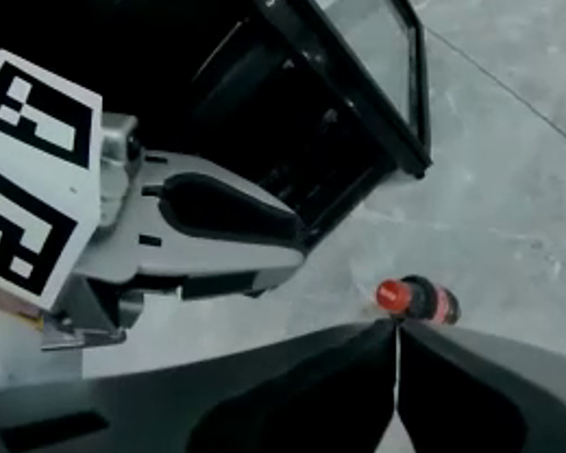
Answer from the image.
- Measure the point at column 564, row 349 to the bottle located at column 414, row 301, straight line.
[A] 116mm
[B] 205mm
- [B] 205mm
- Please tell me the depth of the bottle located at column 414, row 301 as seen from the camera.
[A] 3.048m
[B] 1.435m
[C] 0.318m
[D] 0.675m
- [C] 0.318m
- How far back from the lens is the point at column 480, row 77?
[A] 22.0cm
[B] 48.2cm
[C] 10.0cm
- [B] 48.2cm
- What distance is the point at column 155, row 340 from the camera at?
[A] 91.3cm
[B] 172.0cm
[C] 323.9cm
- [A] 91.3cm
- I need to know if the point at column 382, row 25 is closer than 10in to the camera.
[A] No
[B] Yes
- [A] No
